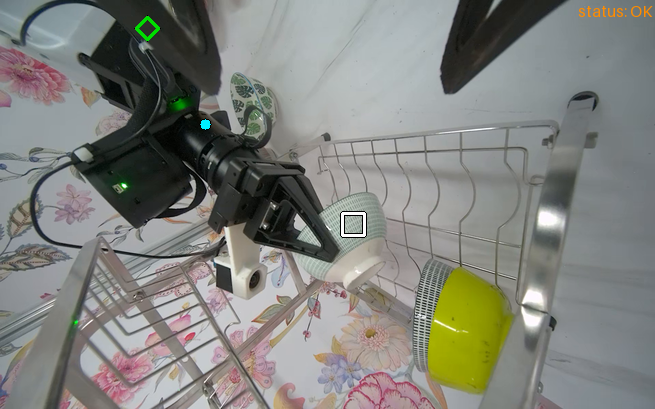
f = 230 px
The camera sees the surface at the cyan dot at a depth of 233 millimetres.
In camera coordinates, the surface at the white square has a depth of 217 millimetres.
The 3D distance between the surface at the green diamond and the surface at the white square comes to 181 millimetres.
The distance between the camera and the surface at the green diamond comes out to 62 millimetres.
